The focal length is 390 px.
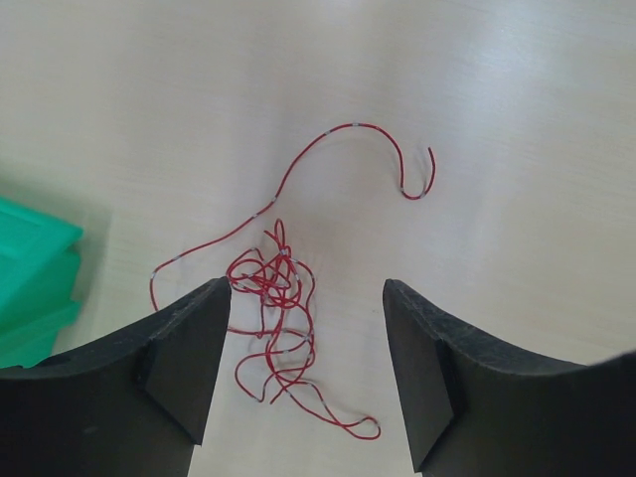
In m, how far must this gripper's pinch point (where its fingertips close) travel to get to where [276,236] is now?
0.081

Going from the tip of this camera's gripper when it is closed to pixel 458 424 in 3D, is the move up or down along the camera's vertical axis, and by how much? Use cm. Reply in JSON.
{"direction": "down", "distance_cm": 1.8}

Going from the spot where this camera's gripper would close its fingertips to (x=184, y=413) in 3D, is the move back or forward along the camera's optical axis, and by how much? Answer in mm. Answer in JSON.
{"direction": "back", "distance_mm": 48}

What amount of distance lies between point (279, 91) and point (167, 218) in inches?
3.81

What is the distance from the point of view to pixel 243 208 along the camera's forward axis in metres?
0.224

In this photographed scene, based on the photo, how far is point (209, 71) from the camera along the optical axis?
0.213 metres

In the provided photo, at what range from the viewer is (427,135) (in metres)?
0.214

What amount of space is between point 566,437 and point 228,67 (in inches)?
8.67

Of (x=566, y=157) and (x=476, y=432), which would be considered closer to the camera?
(x=476, y=432)

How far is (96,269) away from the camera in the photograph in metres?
0.233

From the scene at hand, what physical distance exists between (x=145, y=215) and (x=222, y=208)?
46 millimetres

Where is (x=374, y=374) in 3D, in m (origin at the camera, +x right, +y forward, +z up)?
(0.032, 0.236, -0.079)

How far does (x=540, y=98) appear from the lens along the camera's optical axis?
0.208 m

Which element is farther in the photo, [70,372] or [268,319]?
[268,319]

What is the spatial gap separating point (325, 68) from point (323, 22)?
0.077ft

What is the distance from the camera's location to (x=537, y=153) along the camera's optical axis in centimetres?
21.3

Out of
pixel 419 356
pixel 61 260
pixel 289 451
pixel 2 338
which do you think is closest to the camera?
pixel 419 356

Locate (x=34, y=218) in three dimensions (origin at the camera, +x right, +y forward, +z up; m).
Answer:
(-0.146, 0.197, 0.013)

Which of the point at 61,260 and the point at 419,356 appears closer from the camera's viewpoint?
the point at 419,356

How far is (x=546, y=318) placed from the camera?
227 mm

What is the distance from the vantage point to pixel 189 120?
0.714ft

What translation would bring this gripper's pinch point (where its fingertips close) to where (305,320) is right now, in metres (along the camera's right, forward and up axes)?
(-0.003, 0.083, -0.029)

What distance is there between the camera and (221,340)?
0.139 metres

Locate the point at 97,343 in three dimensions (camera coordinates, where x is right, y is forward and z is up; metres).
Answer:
(-0.050, 0.087, -0.022)

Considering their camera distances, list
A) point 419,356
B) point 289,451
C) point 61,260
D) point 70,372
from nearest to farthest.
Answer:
point 70,372
point 419,356
point 61,260
point 289,451

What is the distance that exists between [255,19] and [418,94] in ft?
0.318

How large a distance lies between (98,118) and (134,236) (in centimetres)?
6.9
